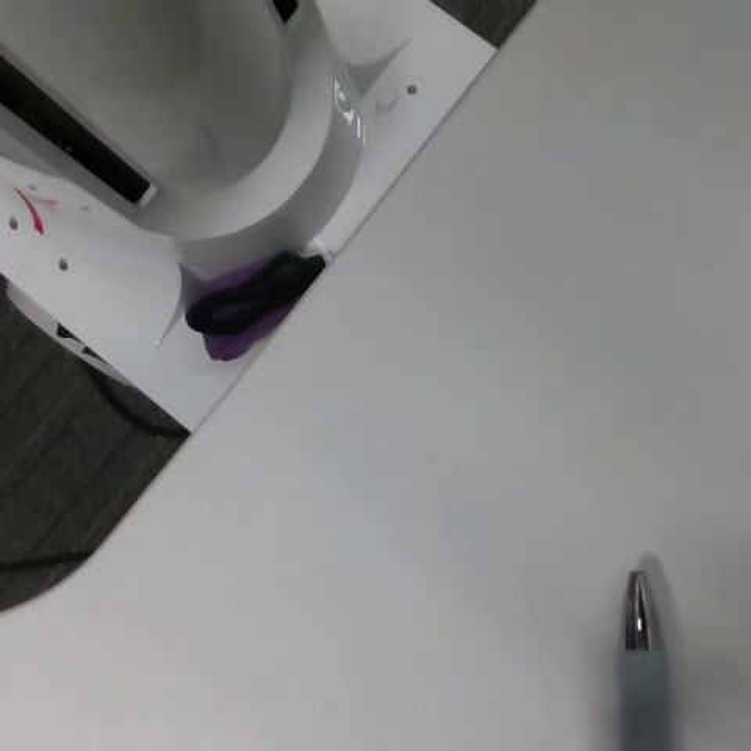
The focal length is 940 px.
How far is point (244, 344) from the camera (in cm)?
74.0
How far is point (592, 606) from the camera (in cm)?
21.1
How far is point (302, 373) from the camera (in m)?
0.23
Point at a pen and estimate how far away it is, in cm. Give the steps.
Position in the image: (645, 665)
Opposite edges: (616, 662), (669, 660)
Apparent size = √((669 - 616)² + (662 - 660)²) = 53 px
Actual size ≈ 1.2 cm
Depth = focal length · actual size / apparent size = 940 · 1.2 / 53 = 21.3 cm
